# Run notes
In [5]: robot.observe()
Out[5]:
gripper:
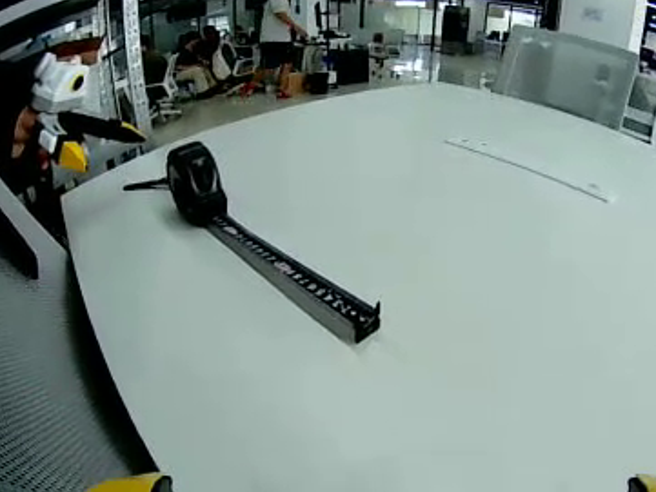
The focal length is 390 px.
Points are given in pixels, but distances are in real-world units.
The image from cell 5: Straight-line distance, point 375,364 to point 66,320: 12.2 inches.
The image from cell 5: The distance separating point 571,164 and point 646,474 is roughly 22.5 inches.
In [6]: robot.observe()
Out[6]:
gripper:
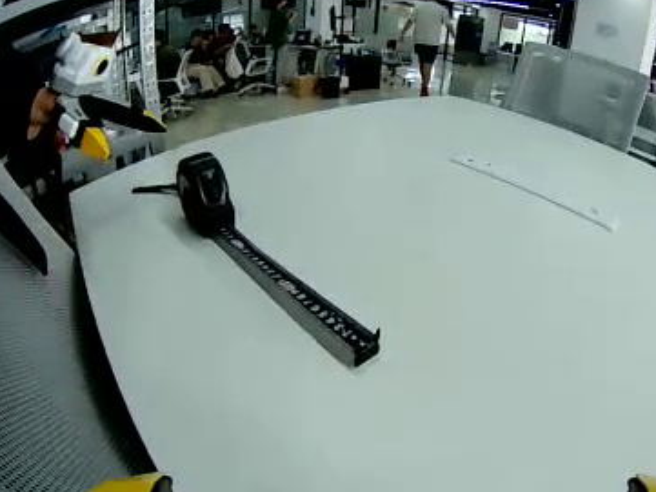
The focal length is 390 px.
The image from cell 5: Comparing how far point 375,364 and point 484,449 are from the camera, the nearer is point 484,449.
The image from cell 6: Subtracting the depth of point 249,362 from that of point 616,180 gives 14.3 inches.
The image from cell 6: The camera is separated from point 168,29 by 200.4 inches.
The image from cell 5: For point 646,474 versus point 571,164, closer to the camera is point 646,474.
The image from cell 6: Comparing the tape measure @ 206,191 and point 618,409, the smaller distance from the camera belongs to point 618,409.
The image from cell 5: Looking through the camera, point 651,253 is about 13.5 inches away.
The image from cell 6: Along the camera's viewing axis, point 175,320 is 12.8 inches out.
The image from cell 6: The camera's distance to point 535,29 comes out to 190.7 inches.
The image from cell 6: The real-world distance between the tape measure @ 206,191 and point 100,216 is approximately 9.4 inches.
